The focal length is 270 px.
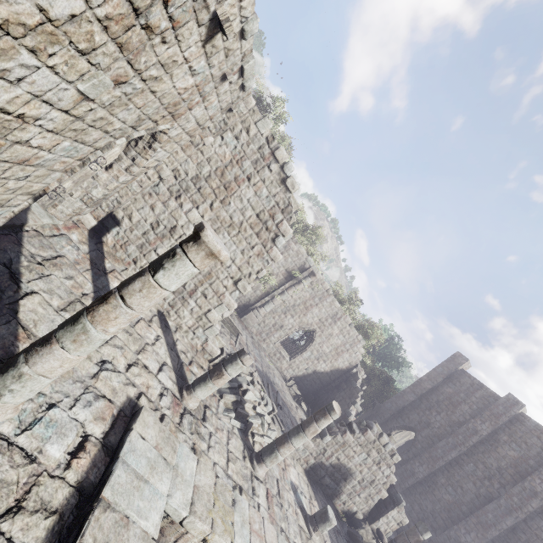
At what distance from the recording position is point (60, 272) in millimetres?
6648

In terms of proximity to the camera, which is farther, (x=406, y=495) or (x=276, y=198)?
(x=406, y=495)

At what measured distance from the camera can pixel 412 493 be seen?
2108 centimetres

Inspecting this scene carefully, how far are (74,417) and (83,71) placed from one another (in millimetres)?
5436

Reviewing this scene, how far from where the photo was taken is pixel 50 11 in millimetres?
2732

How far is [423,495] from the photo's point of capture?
67.8 ft

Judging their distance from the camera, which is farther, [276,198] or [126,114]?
[276,198]

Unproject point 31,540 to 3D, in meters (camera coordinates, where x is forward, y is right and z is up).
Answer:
(3.31, -2.93, -3.29)

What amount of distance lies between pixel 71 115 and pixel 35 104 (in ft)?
2.31

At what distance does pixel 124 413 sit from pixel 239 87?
8.75 meters

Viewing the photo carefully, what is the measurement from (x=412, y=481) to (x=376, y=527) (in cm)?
1032

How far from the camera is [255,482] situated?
27.5ft

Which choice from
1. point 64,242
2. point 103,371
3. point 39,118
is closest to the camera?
point 39,118

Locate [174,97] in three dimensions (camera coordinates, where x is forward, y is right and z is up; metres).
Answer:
(5.88, -2.10, 3.75)

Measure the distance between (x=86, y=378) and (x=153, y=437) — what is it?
5.91 feet

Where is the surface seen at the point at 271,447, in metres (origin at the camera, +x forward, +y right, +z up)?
(8.89, -0.01, -5.77)

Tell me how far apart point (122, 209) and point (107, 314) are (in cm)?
688

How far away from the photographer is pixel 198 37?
4.65 m

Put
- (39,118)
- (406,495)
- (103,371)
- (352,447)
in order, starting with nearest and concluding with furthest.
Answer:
(39,118) → (103,371) → (352,447) → (406,495)

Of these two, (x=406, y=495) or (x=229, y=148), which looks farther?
(x=406, y=495)

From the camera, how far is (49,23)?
2.83 m

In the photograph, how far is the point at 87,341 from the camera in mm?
3615

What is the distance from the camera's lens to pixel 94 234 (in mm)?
9031
